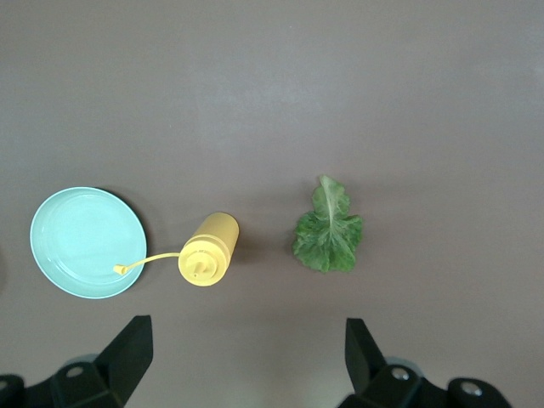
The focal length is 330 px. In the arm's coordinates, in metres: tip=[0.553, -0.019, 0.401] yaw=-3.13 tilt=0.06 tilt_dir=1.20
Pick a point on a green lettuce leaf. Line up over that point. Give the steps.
Green lettuce leaf: at (327, 234)
Going straight down, the gripper lands at: (270, 200)
Error right in the picture ≈ 0.095 m
Error up in the picture ≈ -0.055 m
Picture right, in the arm's axes = (cos(yaw), sin(yaw)) = (cos(-3.13), sin(-3.13)) = (-1.000, -0.012)
Picture up, in the arm's axes = (-sin(yaw), cos(yaw)) = (0.012, -1.000)
Move = error right × picture right + error up × picture up = 0.095 × (-1.000, -0.012) + (-0.055) × (0.012, -1.000) = (-0.096, 0.054) m
Goal = tip + move = (0.553, -0.019) + (-0.096, 0.054) = (0.457, 0.035) m
Distance to move = √((-0.096)² + 0.054²) = 0.110 m
Lined up before the move (within 0.02 m)? 0.110 ≥ 0.02, so no
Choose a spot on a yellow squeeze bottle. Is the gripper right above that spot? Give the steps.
Yellow squeeze bottle: at (208, 252)
Going straight down, the gripper lands at: (270, 200)
Error right in the picture ≈ -0.073 m
Error up in the picture ≈ -0.037 m
Picture right, in the arm's axes = (cos(yaw), sin(yaw)) = (cos(-3.13), sin(-3.13)) = (-1.000, -0.012)
Picture up, in the arm's axes = (-sin(yaw), cos(yaw)) = (0.012, -1.000)
Move = error right × picture right + error up × picture up = -0.073 × (-1.000, -0.012) + (-0.037) × (0.012, -1.000) = (0.073, 0.038) m
Goal = tip + move = (0.553, -0.019) + (0.073, 0.038) = (0.626, 0.019) m
Distance to move = √(0.073² + 0.038²) = 0.082 m
Lined up (within 0.02 m)? 0.082 ≥ 0.02, so no
